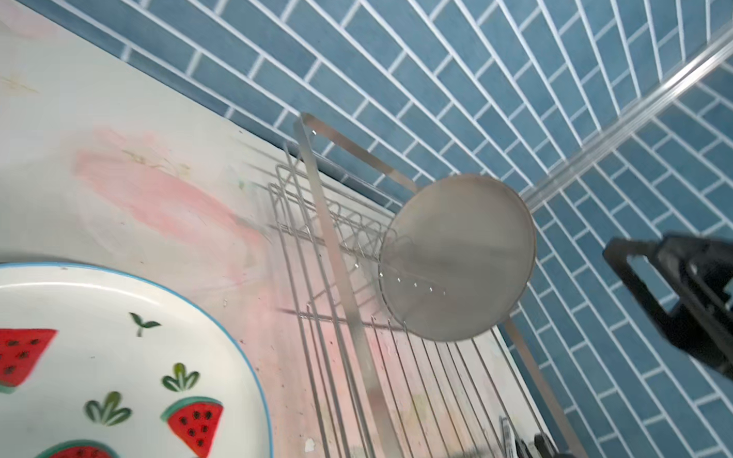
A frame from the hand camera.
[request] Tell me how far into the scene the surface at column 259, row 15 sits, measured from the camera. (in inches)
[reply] Approx. 17.8 inches.
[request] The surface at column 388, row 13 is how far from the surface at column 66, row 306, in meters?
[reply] Approx. 0.461 meters.
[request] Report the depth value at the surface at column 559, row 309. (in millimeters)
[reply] Approx. 705 millimeters.
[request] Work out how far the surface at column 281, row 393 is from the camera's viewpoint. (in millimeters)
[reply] Approx. 288 millimeters.
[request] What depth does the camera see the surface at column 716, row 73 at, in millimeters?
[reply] Approx. 664 millimeters.
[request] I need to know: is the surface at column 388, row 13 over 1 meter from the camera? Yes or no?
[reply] No.
